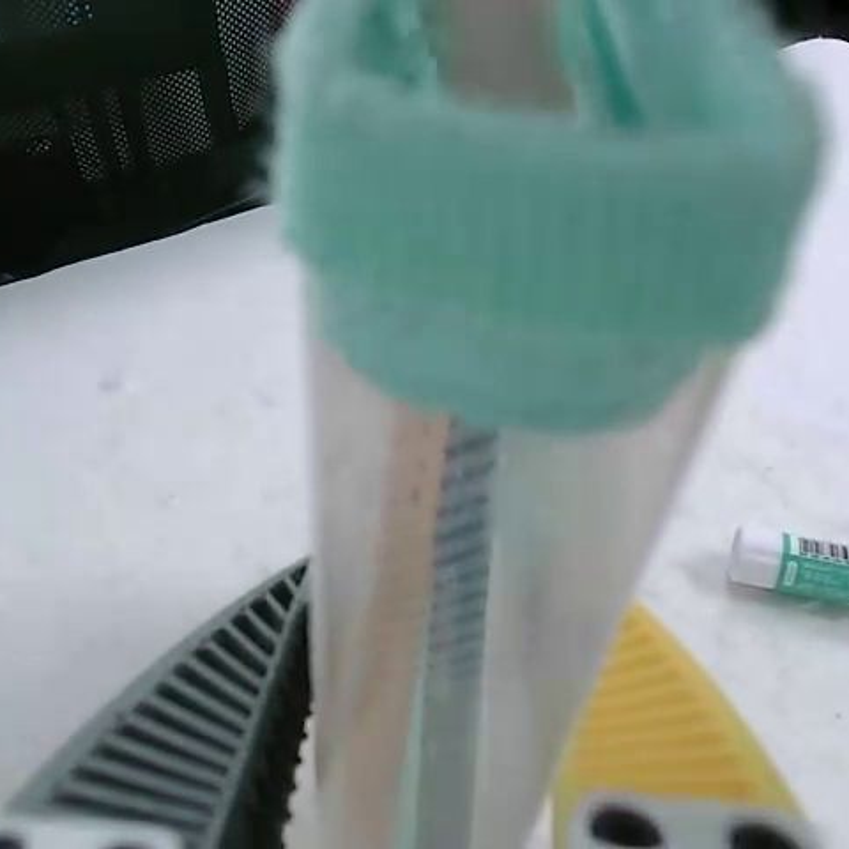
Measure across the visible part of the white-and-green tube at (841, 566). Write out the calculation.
Real span: about 2.0 cm
Endpoints: (835, 603), (845, 544)
Span in pixels = sqrt((845 - 835)^2 + (603 - 544)^2) = 60 px
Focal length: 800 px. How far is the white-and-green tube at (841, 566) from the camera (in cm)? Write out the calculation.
Distance from the camera = focal length * real span / span in pixels = 800 * 2.0 / 60 = 26.7 cm
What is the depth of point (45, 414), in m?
0.383
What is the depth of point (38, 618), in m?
0.297
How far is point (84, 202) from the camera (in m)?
0.621
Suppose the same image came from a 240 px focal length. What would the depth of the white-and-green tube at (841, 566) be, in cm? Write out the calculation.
Distance from the camera = focal length * real span / span in pixels = 240 * 2.0 / 60 = 8.0 cm
